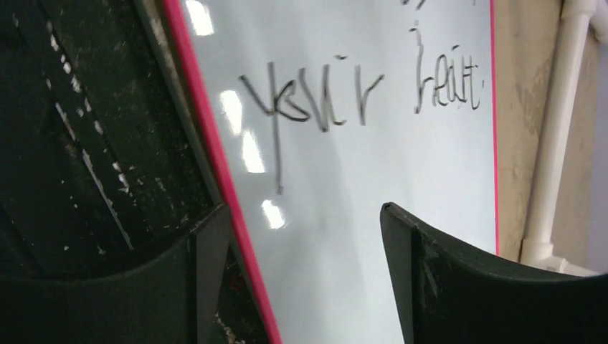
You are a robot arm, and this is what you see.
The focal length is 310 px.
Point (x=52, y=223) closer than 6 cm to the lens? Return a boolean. false
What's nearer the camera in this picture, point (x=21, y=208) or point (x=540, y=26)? Between point (x=21, y=208) and point (x=540, y=26), the one that comes first in depth is point (x=21, y=208).
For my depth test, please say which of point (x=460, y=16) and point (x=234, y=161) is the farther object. Depth comparison of point (x=460, y=16) and point (x=234, y=161): the farther is point (x=460, y=16).
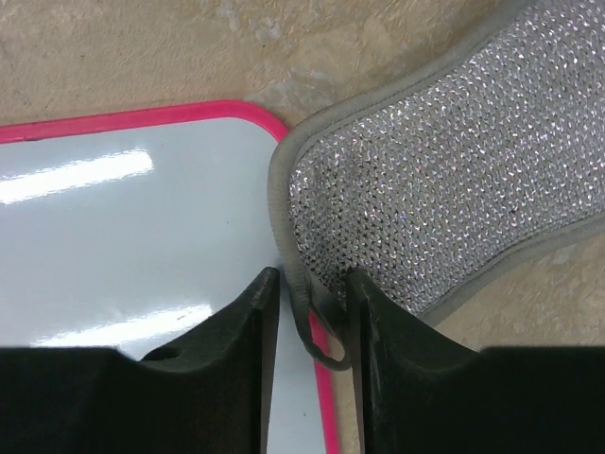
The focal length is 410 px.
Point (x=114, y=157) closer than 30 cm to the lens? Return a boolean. true
